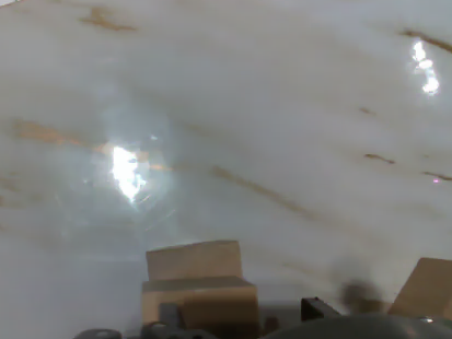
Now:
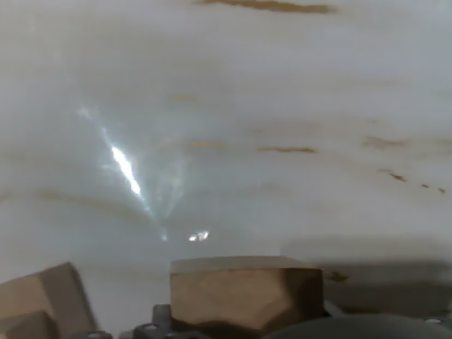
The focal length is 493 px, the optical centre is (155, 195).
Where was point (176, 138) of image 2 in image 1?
[350, 146]
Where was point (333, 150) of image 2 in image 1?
out of view
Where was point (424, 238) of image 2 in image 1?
out of view
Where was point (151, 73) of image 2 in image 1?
[338, 84]
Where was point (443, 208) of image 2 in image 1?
out of view
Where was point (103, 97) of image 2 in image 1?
[289, 95]
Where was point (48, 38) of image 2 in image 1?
[249, 31]
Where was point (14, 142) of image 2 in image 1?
[198, 118]
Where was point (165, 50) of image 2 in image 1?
[355, 66]
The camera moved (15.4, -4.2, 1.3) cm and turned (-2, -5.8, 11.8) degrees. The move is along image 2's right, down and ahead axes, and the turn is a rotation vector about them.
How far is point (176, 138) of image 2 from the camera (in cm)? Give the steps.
In image 1: (350, 146)
Lens distortion: small
With the camera's turn undone = (350, 146) rotated by (2, 5.8, -11.8) degrees = (394, 80)
Shift in x = 394 - 176 = 218 px
Pixels from centre = 394 - 155 = 239 px
Depth = (focal length × move right - pixels from centre × move ahead) / shift = (493 × 15.4 - 239 × 1.3) / 218 = (7592.2 - 310.7) / 218 = 7281.5 / 218 = 33.4 cm
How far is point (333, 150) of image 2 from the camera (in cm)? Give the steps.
In image 1: out of view, so can't triangulate
Estimated depth ≈ 32.6 cm
